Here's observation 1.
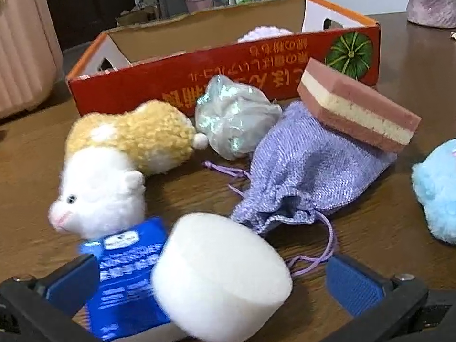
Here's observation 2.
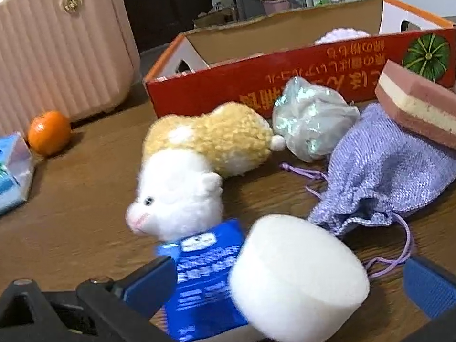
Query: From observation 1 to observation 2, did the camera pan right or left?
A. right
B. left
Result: B
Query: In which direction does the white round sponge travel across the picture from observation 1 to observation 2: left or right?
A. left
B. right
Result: B
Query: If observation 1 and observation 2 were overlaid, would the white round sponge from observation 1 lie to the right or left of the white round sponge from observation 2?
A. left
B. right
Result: A
